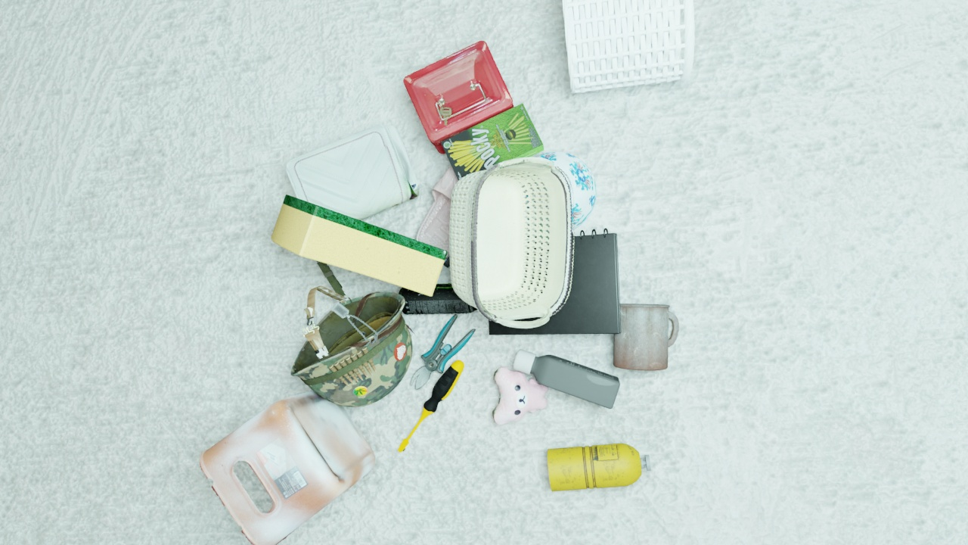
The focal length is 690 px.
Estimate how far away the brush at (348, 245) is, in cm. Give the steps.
Opposite edges: (277, 218), (440, 275)
True size parallel to the image plane: about 27.6 cm
Apparent size = sqrt((440 - 277)^2 + (275 - 218)^2) = 173 px
Depth = focal length * true size / apparent size = 690 * 27.6 / 173 = 110.1 cm
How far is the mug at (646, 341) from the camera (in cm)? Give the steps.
Opposite edges: (646, 304), (646, 370)
True size parallel to the image plane: about 10.9 cm
Apparent size = 370 - 304 = 66 px
Depth = focal length * true size / apparent size = 690 * 10.9 / 66 = 114.0 cm
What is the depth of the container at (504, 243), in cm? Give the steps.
Opposite edges: (515, 158), (515, 328)
True size parallel to the image plane: about 26.4 cm
Apparent size = 328 - 158 = 170 px
Depth = focal length * true size / apparent size = 690 * 26.4 / 170 = 107.2 cm
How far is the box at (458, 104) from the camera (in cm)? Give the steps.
Opposite edges: (418, 117), (502, 77)
True size parallel to the image plane: about 15.8 cm
Apparent size = sqrt((502 - 418)^2 + (117 - 77)^2) = 93 px
Depth = focal length * true size / apparent size = 690 * 15.8 / 93 = 117.2 cm
